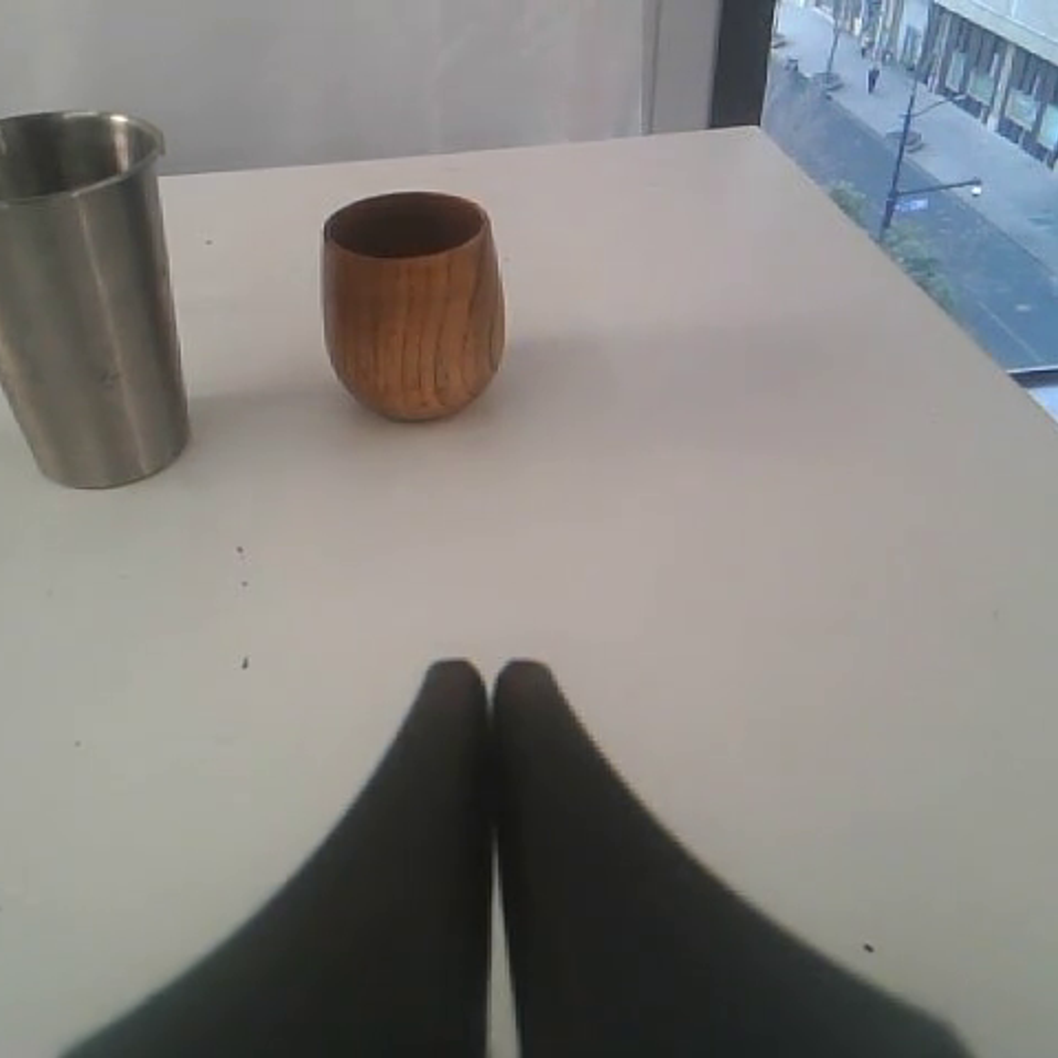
(1) I'm wondering whether the brown cup is less wide than 20 cm. Yes or no?
Solution: Yes.
(2) Distance of the brown cup from the lens?
Solution: Roughly 43.2 cm from the viewpoint.
(3) please estimate depth for the steel tumbler
Solution: 38.2 cm or so.
(4) how far the steel tumbler located at (54,300) from the brown cup located at (411,305)
Solution: Straight line: 13.3 cm.
